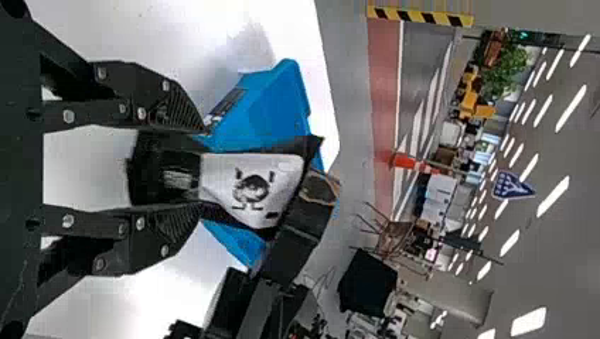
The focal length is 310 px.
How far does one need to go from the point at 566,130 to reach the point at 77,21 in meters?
7.083

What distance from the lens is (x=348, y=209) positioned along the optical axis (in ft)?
12.686

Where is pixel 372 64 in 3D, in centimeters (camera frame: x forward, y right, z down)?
(304.2, 72.2, -104.0)

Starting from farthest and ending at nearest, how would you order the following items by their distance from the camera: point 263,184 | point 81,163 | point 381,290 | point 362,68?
point 381,290
point 362,68
point 81,163
point 263,184

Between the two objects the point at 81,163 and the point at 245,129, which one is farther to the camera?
the point at 245,129

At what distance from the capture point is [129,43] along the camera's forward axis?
0.296 metres

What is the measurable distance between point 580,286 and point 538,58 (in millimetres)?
7197

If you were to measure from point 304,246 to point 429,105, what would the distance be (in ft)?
22.013

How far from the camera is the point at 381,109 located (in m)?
3.746

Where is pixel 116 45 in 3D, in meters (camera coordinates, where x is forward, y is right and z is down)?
(0.287, -0.174, -0.116)

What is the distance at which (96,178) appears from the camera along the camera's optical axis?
308 millimetres

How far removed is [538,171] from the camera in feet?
19.280

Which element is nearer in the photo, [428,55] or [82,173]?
[82,173]

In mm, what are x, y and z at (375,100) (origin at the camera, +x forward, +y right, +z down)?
(3451, 849, -763)

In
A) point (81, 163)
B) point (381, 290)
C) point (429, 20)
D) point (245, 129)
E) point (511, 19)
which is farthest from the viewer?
point (381, 290)

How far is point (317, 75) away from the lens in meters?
0.627

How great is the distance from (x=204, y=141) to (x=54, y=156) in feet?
0.443

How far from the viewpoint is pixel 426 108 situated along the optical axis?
5998mm

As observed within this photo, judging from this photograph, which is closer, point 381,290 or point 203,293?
point 203,293

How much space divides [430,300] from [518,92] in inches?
248.83

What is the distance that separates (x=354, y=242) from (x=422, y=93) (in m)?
2.842

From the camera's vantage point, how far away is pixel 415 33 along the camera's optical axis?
3.942 m

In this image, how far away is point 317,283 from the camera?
3.719 meters
